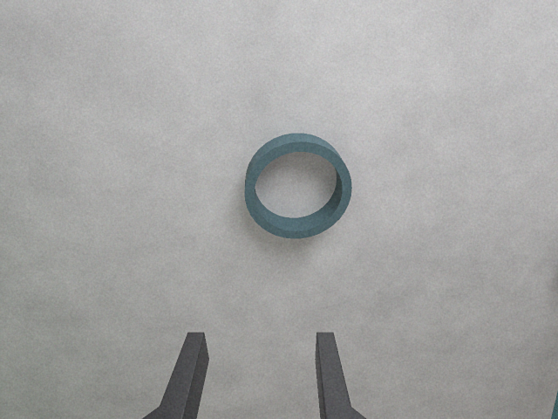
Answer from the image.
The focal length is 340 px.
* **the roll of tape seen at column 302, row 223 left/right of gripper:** right
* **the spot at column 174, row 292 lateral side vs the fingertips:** left
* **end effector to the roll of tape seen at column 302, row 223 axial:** 18.4cm
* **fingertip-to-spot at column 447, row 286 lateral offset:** right: 19.8cm
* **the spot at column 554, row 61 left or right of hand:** right
